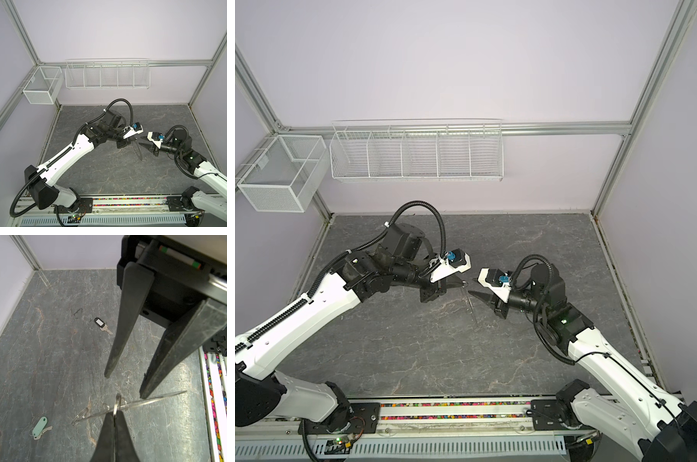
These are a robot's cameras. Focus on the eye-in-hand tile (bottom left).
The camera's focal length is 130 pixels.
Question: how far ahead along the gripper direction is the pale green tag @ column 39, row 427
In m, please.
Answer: 0.157 m

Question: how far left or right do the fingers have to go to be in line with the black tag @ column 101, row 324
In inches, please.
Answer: left by 1.5 in

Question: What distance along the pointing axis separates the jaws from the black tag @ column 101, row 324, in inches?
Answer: 15.1 in

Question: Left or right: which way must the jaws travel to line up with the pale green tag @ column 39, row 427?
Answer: left

